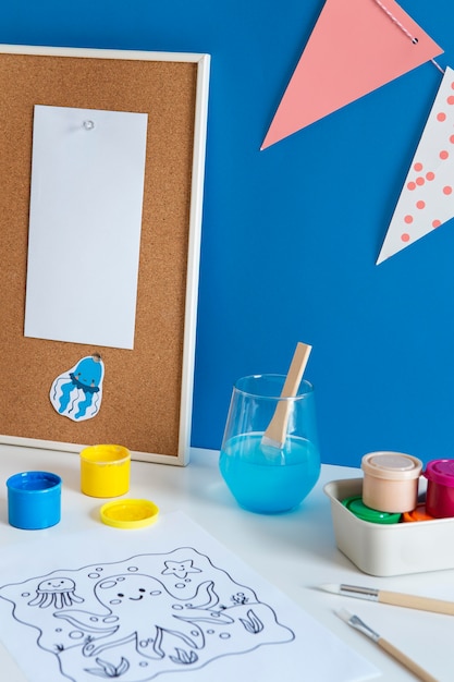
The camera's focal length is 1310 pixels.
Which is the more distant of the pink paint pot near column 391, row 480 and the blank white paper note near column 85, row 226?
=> blank white paper note
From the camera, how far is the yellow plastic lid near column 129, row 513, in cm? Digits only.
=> 102.3
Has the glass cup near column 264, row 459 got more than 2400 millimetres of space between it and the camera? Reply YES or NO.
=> NO
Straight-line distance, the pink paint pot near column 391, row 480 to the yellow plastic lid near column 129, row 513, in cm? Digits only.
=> 21.2
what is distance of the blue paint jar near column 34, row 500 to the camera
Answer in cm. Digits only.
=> 98.8
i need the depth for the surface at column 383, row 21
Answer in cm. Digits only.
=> 105.4
